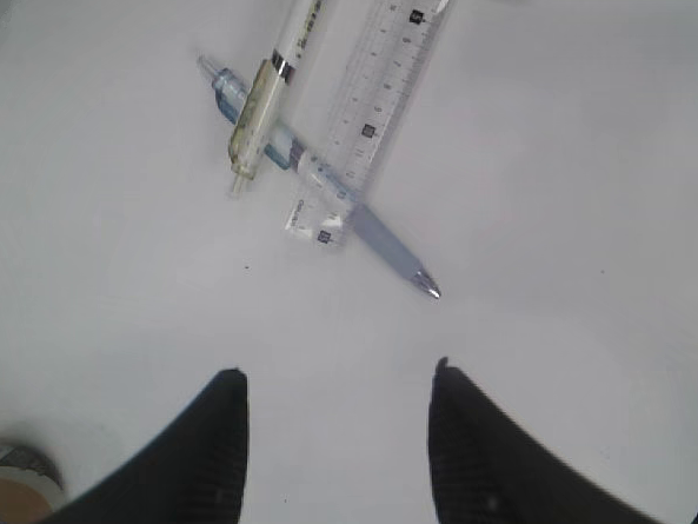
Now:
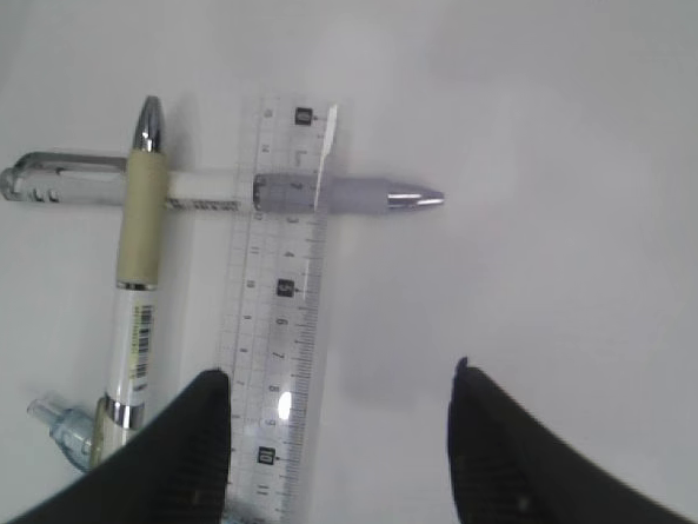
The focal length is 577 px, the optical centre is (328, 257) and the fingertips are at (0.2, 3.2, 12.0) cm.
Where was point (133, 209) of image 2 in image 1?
out of view
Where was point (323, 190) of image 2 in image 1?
out of view
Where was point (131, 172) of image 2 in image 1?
out of view
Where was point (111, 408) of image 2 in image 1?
[277, 63]
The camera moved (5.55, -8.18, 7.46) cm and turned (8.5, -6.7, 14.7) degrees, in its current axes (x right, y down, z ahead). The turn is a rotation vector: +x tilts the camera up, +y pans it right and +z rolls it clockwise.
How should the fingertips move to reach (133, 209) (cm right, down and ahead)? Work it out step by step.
In image 1: out of view, so can't triangulate
Depth by eye ~ 16.6 cm
Right of the camera = (x - centre x) * depth / focal length = (133 - 328) * 16.6 / 577 = -5.6 cm
Down from the camera = (y - centre y) * depth / focal length = (209 - 257) * 16.6 / 577 = -1.4 cm
From the fingertips = (right, down, depth) - fingertips = (-5.6, -1.4, 16.6) - (0.2, 3.2, 12.0) = (-5.8, -4.6, 4.6) cm
Is that point where the fingertips would close? no
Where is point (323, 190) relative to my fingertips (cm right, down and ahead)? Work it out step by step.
In image 1: out of view, so can't triangulate
Depth by eye ~ 17.0 cm
Right of the camera = (x - centre x) * depth / focal length = (323 - 328) * 17.0 / 577 = -0.1 cm
Down from the camera = (y - centre y) * depth / focal length = (190 - 257) * 17.0 / 577 = -2.0 cm
From the fingertips = (right, down, depth) - fingertips = (-0.1, -2.0, 17.0) - (0.2, 3.2, 12.0) = (-0.3, -5.2, 5.0) cm
Is that point where the fingertips would close? no
